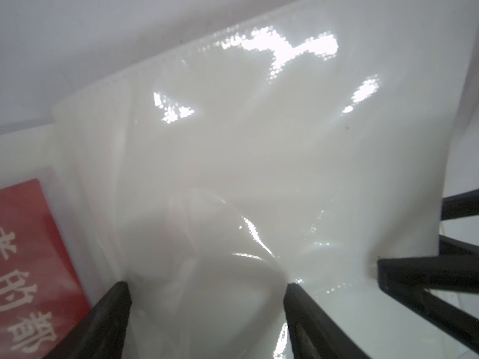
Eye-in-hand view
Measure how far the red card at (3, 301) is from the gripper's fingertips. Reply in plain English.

It's 8.7 cm.

